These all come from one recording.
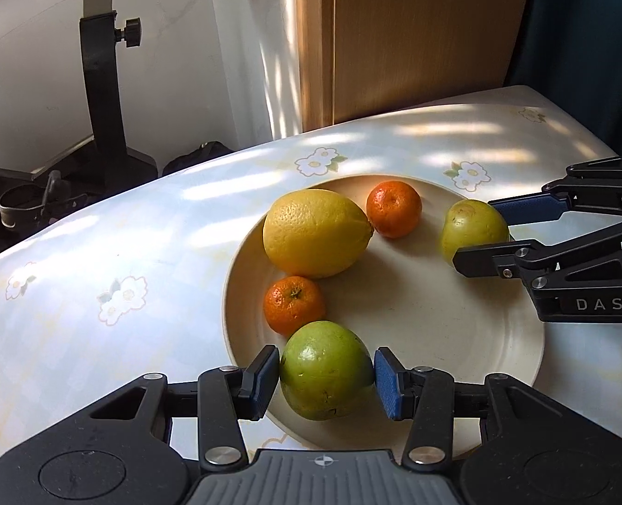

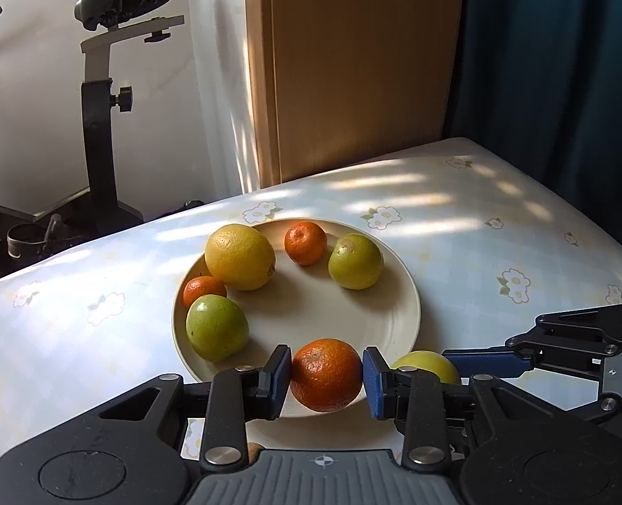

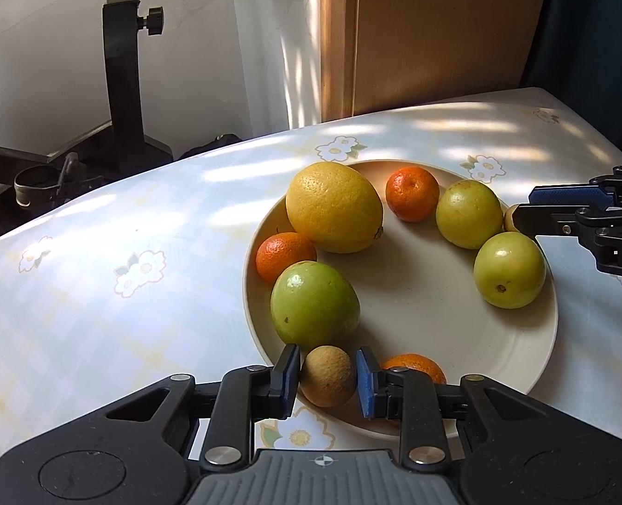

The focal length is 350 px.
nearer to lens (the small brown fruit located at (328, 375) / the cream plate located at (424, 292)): the small brown fruit
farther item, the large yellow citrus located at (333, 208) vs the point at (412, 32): the point at (412, 32)
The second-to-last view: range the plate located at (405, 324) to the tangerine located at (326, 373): 0.13m
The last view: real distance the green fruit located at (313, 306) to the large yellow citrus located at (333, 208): 0.06m
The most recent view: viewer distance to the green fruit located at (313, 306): 0.16m
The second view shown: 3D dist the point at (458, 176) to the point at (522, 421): 0.45m
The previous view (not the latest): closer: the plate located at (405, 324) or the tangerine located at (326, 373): the tangerine
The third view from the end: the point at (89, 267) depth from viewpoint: 0.25m
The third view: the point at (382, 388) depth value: 0.11m
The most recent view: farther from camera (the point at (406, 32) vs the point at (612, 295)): the point at (406, 32)
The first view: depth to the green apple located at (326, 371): 0.13m
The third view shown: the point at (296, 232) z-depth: 0.21m
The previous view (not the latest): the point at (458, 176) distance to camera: 0.45m
